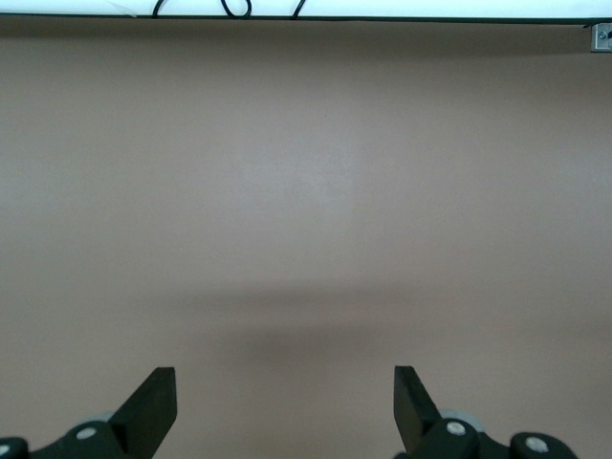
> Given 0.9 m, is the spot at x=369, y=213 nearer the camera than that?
Yes
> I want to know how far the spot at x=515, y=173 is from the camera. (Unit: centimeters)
60.2 cm
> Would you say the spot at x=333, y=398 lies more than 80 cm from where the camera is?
No
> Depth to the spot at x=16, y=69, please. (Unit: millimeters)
574 mm
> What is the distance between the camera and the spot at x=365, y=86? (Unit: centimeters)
59.2 cm
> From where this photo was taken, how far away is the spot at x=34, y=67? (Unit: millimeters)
575 mm
